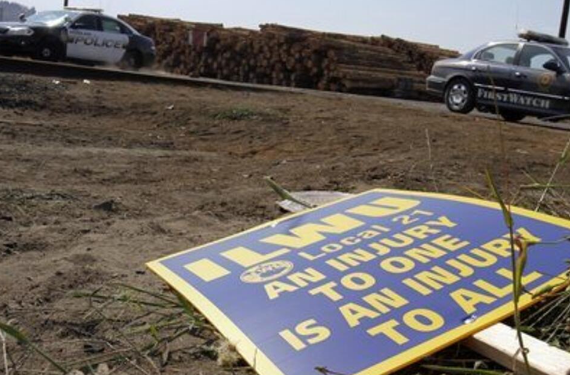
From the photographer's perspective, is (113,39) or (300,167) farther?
(113,39)

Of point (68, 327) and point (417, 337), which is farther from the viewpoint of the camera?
point (68, 327)

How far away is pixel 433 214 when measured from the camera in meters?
3.39

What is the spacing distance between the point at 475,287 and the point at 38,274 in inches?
83.4

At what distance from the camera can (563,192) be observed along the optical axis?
12.2 feet

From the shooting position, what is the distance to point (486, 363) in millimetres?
2501

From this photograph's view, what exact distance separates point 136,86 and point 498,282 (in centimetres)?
1113

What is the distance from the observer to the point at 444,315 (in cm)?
266

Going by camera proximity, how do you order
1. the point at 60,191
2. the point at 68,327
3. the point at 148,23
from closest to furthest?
the point at 68,327, the point at 60,191, the point at 148,23

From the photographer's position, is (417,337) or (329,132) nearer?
(417,337)

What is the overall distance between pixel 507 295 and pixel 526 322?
4.3 inches

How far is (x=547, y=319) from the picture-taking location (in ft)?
8.89

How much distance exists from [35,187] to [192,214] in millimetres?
1290

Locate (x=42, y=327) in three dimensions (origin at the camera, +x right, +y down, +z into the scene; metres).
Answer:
(-0.96, 0.55, 3.19)

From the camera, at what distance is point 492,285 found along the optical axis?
9.14 feet

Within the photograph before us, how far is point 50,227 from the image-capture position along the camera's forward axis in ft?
15.4

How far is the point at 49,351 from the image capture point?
9.72 ft

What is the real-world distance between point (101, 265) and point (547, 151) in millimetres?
5793

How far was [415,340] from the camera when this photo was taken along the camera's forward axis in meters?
2.54

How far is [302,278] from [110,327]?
80 centimetres

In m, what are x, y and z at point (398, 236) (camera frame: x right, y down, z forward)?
(0.46, 0.20, 3.24)

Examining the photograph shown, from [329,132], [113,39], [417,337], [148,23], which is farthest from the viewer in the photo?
[148,23]

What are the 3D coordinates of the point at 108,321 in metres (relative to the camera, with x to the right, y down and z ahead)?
(-0.71, 0.54, 3.24)
